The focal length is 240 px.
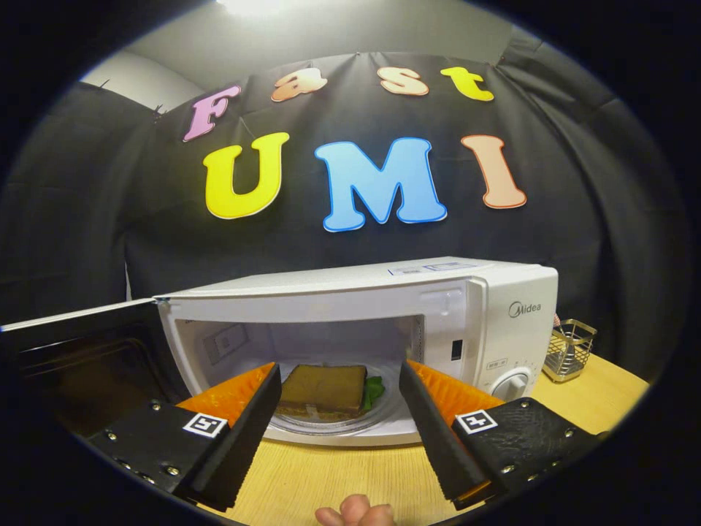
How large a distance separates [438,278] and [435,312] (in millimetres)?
30

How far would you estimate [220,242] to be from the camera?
662mm

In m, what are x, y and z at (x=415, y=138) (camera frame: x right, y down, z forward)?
(0.196, -0.423, 0.601)

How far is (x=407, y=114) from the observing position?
0.60 m

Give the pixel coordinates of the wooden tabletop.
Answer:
(334, 475)

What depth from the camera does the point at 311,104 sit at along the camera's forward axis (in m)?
0.64

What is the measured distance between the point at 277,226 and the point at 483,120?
78.9cm

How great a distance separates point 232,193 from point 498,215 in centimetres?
79.5

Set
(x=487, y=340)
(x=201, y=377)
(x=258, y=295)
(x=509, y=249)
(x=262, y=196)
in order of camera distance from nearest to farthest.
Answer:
(x=487, y=340), (x=258, y=295), (x=201, y=377), (x=509, y=249), (x=262, y=196)

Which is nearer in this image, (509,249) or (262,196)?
(509,249)

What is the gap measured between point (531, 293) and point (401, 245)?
47.6 centimetres

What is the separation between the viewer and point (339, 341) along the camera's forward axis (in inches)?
17.45

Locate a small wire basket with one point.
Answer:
[569,350]

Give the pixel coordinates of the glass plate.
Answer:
[334, 420]

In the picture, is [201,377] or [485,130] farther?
[485,130]

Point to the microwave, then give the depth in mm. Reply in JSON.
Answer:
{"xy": [364, 314], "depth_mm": 177}

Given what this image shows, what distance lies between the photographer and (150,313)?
0.618 feet

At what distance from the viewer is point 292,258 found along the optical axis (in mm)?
643

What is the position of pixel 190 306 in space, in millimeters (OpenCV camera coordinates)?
(-159, 48, 198)

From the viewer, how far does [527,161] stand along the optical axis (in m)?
0.54

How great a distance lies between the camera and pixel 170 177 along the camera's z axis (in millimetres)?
675

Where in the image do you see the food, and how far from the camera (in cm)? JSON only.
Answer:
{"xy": [323, 388], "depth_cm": 28.2}
